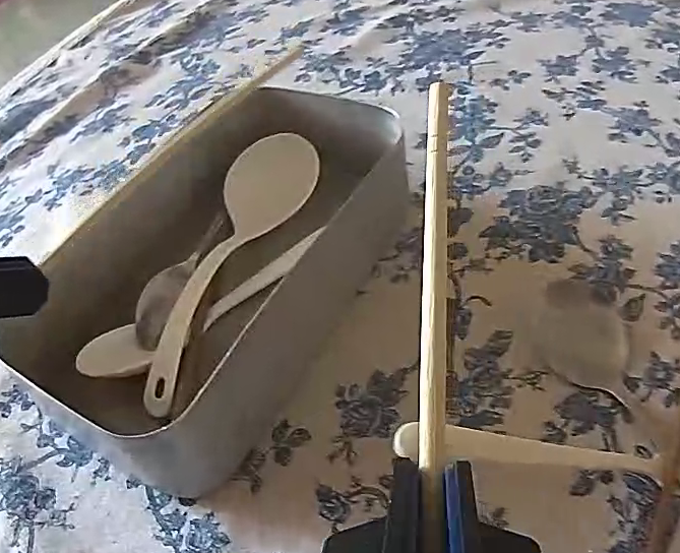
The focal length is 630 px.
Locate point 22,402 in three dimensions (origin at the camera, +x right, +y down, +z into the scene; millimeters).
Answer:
(-168, 61, 294)

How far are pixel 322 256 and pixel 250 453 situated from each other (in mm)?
88

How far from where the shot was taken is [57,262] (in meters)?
0.283

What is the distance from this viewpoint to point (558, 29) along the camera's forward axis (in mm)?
474

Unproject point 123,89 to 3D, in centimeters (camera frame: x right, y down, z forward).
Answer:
(-19.2, -16.3, 50.8)

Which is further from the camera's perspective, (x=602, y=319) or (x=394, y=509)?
(x=602, y=319)

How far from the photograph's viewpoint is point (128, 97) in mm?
497

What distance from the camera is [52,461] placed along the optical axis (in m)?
0.268

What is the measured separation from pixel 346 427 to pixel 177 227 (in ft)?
0.531

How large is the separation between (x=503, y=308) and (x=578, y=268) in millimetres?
47

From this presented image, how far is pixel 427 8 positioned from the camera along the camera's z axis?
1.717 ft

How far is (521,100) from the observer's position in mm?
401

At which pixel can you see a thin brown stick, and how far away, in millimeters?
(676, 453), 219 millimeters

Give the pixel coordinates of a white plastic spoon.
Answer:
[516, 445]

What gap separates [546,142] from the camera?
14.52 inches

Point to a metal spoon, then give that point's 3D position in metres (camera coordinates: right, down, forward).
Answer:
(588, 344), at (0.111, 0.030, 0.264)

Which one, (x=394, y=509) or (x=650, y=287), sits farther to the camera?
(x=650, y=287)

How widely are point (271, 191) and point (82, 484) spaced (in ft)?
0.592

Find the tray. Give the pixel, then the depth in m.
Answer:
[272, 394], 0.257 m

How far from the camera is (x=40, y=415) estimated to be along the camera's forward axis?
288mm

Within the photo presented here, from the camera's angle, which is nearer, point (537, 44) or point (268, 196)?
point (268, 196)
